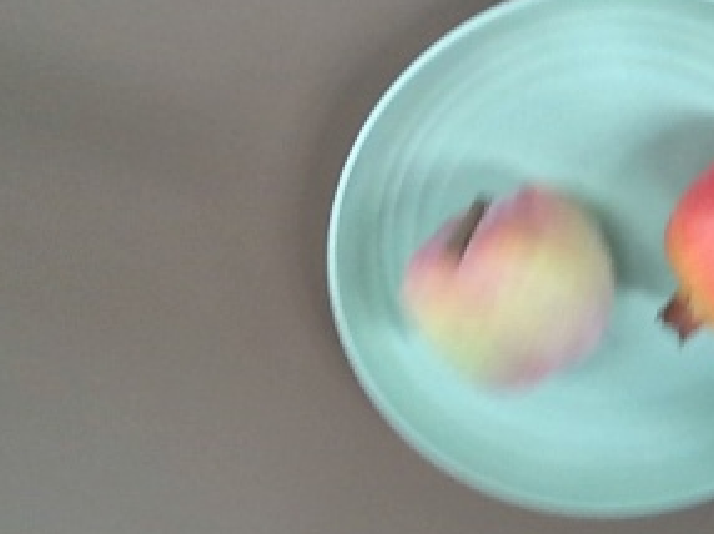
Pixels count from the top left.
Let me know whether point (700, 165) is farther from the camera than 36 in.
no
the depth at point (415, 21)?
37.3 cm
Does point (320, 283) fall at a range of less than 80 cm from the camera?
yes
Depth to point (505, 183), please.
38.1 cm
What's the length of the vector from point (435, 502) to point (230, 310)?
12.7 cm
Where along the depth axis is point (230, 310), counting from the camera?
42.8 cm
